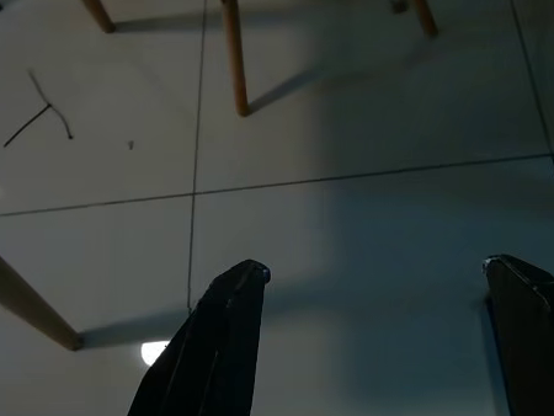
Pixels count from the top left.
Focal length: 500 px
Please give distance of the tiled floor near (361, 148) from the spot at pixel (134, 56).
507 millimetres
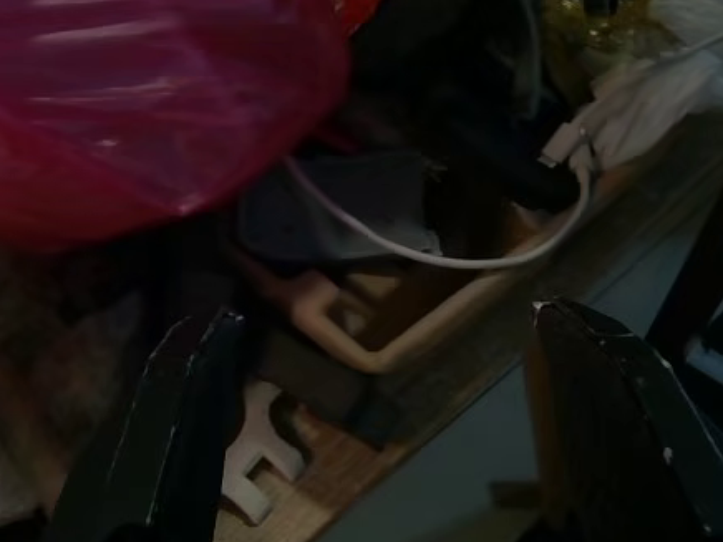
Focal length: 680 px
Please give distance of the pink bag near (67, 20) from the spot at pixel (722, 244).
706 millimetres
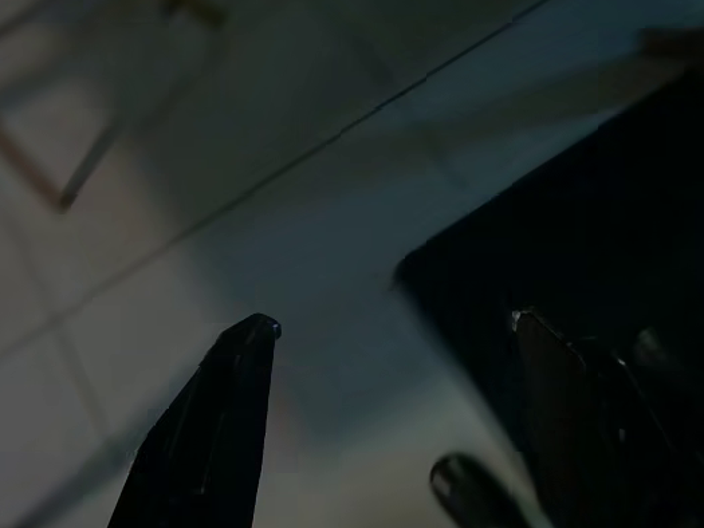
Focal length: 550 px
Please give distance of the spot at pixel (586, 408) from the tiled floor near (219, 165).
772 millimetres
